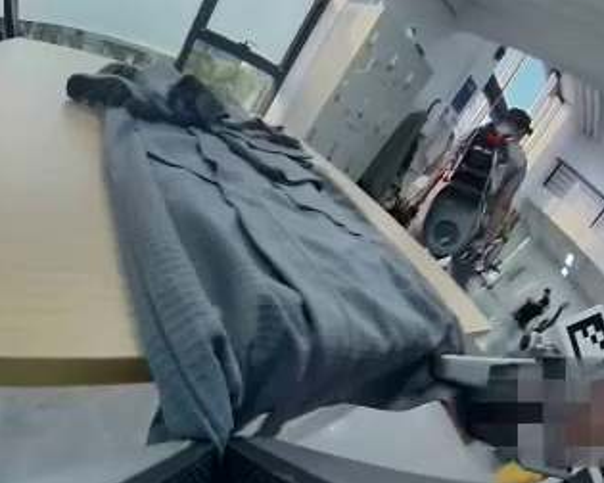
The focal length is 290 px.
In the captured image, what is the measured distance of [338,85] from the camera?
7.008 ft

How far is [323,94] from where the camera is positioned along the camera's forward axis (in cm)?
221.2

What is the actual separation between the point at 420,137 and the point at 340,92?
142.2cm

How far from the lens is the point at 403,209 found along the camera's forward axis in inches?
145.42

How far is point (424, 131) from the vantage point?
10.491ft

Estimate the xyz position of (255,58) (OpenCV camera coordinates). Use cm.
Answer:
(-31.8, -162.2, 241.3)

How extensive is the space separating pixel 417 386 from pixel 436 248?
172.8 cm

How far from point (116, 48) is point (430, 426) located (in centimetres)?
335.2

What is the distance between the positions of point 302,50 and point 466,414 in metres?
2.883

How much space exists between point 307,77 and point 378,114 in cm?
65.3

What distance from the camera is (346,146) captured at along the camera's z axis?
100.66 inches

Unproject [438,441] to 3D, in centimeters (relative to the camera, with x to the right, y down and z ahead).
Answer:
(87.2, 110.7, 146.0)

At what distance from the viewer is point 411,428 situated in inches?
54.63

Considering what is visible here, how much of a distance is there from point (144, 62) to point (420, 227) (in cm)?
234.0

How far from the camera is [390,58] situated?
220.9 cm

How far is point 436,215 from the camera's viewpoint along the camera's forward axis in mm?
1849

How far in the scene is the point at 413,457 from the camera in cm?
123.7

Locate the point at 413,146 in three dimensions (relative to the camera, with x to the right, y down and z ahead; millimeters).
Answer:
(1226, -1038, 3247)
